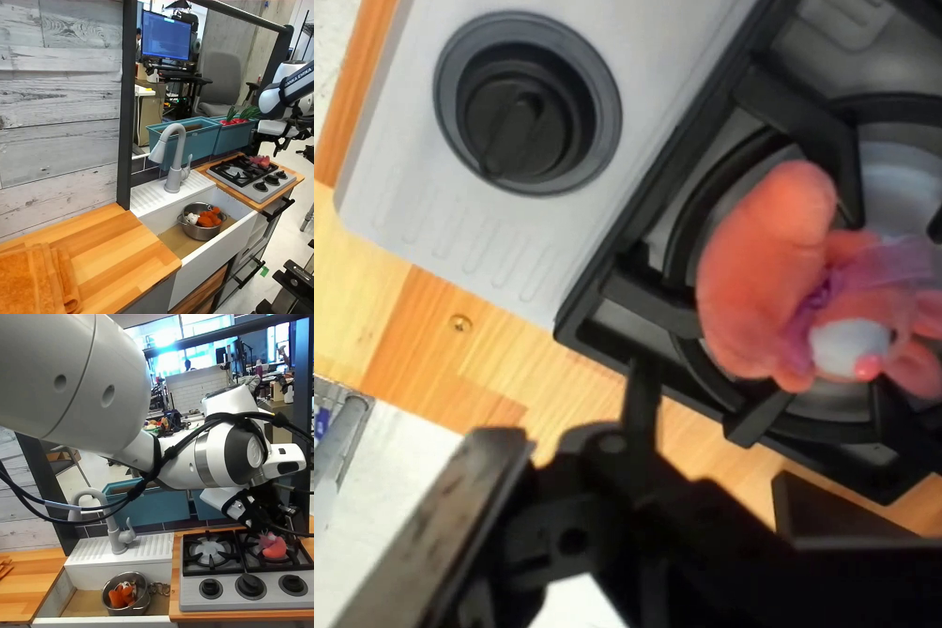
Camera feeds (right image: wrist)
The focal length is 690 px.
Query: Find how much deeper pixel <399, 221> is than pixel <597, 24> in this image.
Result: That's about 4.1 cm.
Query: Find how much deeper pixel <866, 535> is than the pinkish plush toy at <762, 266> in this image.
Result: That's about 9.3 cm.
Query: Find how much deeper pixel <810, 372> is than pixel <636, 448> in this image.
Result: That's about 4.5 cm.
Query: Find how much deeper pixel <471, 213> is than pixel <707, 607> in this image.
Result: That's about 11.4 cm.
